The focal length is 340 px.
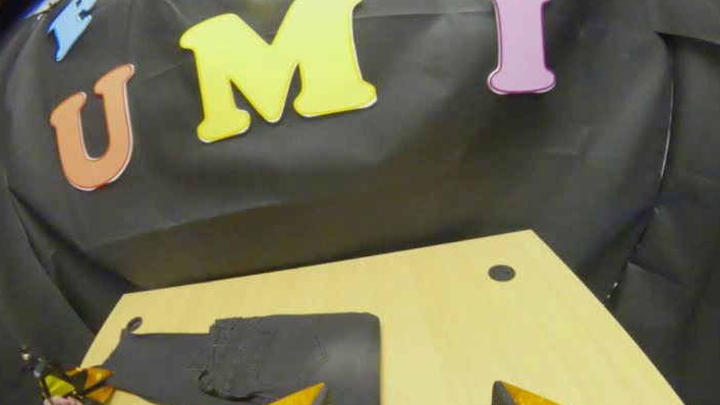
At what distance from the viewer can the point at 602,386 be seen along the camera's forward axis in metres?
0.287

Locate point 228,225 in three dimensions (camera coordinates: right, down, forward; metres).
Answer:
(-0.296, 0.047, 0.691)

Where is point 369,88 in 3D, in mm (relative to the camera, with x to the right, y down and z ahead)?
(10, -250, 591)

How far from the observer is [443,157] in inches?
25.75

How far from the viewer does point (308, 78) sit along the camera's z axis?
582 mm

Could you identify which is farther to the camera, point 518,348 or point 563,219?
point 563,219

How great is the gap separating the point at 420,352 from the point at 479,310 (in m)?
0.139

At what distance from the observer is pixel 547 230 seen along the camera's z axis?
0.748 metres

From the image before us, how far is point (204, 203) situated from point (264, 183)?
6.02 inches

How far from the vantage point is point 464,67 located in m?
0.573

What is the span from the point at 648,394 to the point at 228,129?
35.18 inches

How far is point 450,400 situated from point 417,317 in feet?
0.606

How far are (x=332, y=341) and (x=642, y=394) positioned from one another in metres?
0.498

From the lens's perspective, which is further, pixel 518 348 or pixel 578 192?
pixel 578 192

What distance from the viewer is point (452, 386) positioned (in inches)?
14.24

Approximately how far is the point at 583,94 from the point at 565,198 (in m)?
0.309

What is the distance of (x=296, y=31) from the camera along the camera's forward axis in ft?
1.779

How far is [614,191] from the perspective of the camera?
0.689 metres

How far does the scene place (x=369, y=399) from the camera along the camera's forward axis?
35.7 centimetres

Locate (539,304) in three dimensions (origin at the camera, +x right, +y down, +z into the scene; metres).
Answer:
(0.311, 0.195, 0.478)
